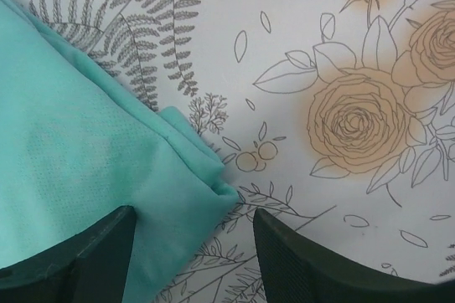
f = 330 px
Compute the distance along the gripper's forward axis from the finger tips to the shirt located at (33, 139). Give it in centimeters. Digits only. Answer: 1.4
Is the shirt located at (33, 139) on the gripper's right or left side? Answer: left
